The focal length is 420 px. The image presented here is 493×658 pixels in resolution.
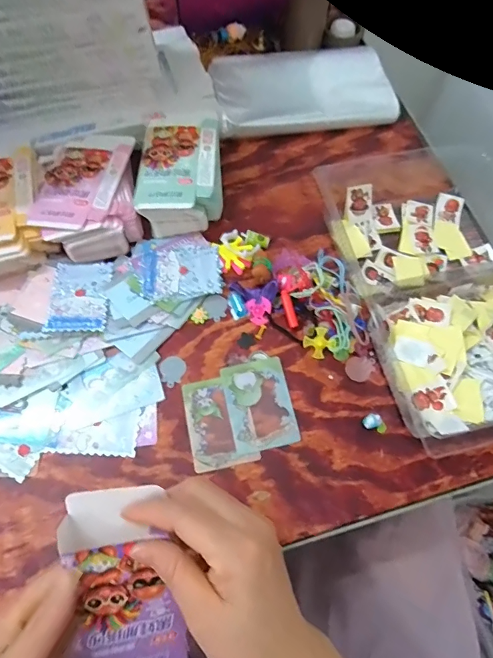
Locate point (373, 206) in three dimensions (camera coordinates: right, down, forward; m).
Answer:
(0.157, -0.151, 0.516)

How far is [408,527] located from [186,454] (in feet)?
0.876

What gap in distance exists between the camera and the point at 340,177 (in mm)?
532

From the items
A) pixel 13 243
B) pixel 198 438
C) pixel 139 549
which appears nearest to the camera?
pixel 139 549

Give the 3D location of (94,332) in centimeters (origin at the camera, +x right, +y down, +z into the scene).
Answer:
(-15.9, 0.4, 43.6)

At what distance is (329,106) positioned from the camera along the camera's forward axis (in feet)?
1.937

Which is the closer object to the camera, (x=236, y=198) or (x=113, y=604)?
(x=113, y=604)

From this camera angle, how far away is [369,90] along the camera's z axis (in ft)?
1.936

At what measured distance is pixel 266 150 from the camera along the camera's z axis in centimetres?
56.4

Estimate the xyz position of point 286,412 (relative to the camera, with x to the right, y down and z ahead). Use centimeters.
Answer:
(3.9, 8.3, 41.4)

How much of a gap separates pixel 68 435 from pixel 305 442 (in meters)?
0.228

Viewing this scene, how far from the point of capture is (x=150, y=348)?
0.439 meters

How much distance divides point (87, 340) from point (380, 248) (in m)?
0.346

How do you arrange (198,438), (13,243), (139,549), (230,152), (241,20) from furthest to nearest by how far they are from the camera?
(241,20) > (230,152) > (13,243) > (198,438) > (139,549)

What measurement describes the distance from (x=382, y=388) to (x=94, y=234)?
1.130 feet

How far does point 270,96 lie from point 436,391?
1.493 ft

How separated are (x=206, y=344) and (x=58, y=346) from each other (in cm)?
15.2

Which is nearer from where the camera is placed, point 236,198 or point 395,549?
point 395,549

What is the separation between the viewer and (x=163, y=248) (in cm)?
48.3

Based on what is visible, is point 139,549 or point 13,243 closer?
point 139,549

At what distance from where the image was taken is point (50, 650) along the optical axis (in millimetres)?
248

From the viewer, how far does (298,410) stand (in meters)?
0.415

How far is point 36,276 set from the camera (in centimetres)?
46.6
